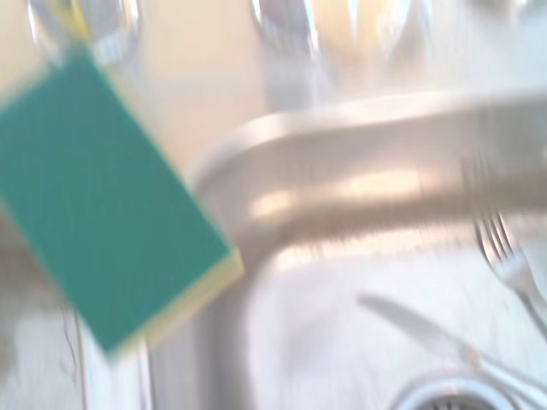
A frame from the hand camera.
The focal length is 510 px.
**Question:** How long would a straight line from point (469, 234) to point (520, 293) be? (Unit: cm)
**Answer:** approximately 6.5 cm

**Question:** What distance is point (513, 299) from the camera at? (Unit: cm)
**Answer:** approximately 41.2 cm

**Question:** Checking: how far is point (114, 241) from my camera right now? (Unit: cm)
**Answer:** approximately 19.2 cm

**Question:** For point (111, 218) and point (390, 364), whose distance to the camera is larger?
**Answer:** point (390, 364)

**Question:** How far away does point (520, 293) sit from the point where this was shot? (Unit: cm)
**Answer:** approximately 41.0 cm

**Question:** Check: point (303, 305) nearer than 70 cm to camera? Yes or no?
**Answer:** yes

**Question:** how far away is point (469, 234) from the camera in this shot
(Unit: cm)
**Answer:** approximately 40.1 cm

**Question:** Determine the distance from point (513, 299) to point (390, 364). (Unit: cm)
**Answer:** approximately 11.1 cm

